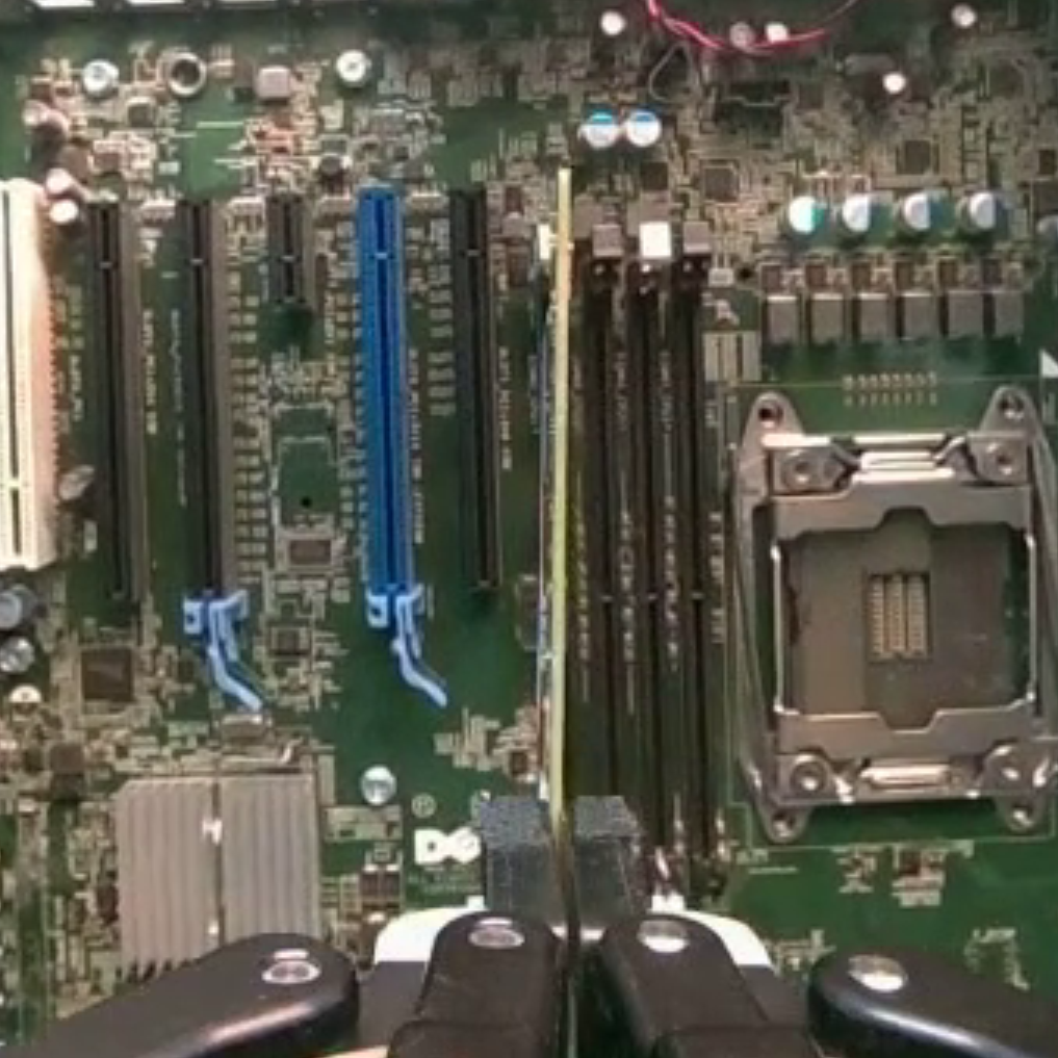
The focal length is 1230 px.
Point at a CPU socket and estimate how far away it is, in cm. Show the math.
Pixel: (891, 550)
Edges: (890, 436), (905, 801)
Apparent span = √((905 - 890)² + (801 - 436)²) = 365 px
True span ≈ 8.3 cm
Depth = focal length · true span / apparent span = 1230 · 8.3 / 365 = 28.0 cm
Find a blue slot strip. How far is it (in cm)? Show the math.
Pixel: (391, 597)
Edges: (364, 192), (408, 683)
Apparent span = √((408 - 364)² + (683 - 192)²) = 493 px
True span ≈ 10.8 cm
Depth = focal length · true span / apparent span = 1230 · 10.8 / 493 = 26.9 cm
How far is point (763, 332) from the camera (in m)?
0.283
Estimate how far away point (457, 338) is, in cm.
27.8
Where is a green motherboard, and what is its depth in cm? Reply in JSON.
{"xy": [204, 666], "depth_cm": 28.2}
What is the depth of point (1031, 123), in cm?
28.4
